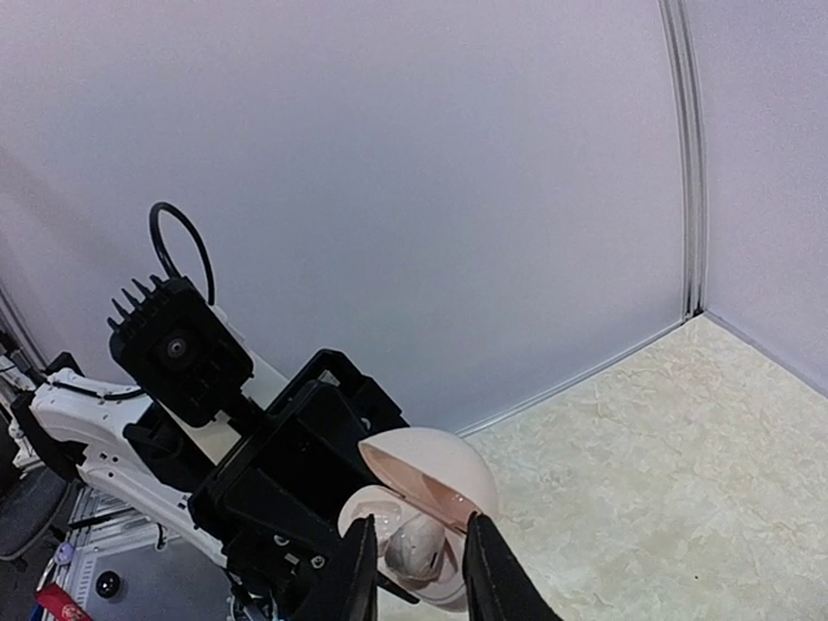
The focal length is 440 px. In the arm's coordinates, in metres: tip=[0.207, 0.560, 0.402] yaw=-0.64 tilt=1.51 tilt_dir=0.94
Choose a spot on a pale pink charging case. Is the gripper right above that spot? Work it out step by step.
Pale pink charging case: at (437, 478)
Spot straight below the gripper: (426, 544)
Offset right in the picture ≈ 0.007 m
Offset up in the picture ≈ 0.009 m
Picture right, in the arm's axes = (cos(yaw), sin(yaw)) = (cos(-0.64), sin(-0.64)) = (0.802, -0.597)
Picture up, in the arm's axes = (-sin(yaw), cos(yaw)) = (0.597, 0.802)
Move = offset right * picture right + offset up * picture up = 0.007 * (0.802, -0.597) + 0.009 * (0.597, 0.802) = (0.011, 0.003) m
New position = tip + move = (0.207, 0.560) + (0.011, 0.003) = (0.218, 0.563) m
Distance to move = sqrt(0.011^2 + 0.003^2) = 0.011 m
Lined up (within 0.02 m)? 0.011 < 0.02, so yes
